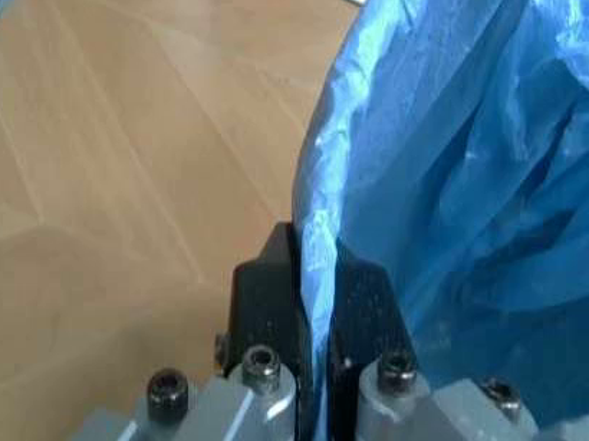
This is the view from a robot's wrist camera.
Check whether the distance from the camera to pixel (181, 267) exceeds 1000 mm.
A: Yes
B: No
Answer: B: No
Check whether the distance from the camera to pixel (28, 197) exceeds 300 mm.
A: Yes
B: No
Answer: A: Yes
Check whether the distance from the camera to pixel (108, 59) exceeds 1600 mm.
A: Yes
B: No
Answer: B: No
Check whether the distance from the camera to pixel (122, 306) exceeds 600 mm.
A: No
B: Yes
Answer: A: No
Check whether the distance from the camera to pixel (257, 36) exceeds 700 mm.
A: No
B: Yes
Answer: B: Yes
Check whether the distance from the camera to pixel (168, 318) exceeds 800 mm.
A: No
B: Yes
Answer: A: No
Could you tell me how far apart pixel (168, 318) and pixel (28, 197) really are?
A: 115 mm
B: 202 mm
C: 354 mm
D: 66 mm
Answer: B: 202 mm
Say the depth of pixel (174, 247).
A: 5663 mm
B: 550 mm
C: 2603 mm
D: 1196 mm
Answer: B: 550 mm
